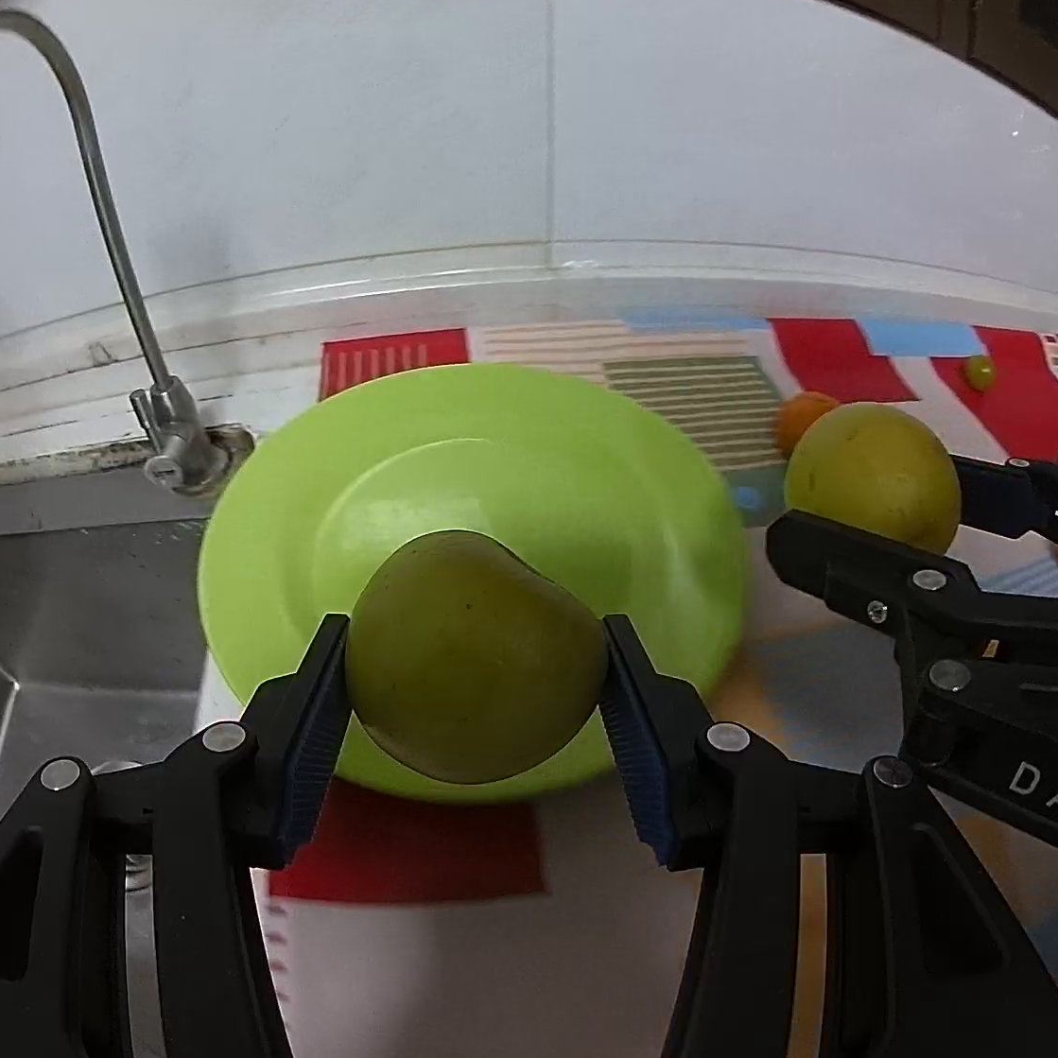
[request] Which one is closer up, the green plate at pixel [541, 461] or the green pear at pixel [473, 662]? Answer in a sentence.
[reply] In the comparison between the green plate at pixel [541, 461] and the green pear at pixel [473, 662], the closer to the camera is the green pear.
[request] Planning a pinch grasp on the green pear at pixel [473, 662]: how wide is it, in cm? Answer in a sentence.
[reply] The width across the green pear at pixel [473, 662] works out to 4.5 centimetres.
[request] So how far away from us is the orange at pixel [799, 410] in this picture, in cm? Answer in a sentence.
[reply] The photo places the orange at pixel [799, 410] at a depth of 26.1 centimetres.
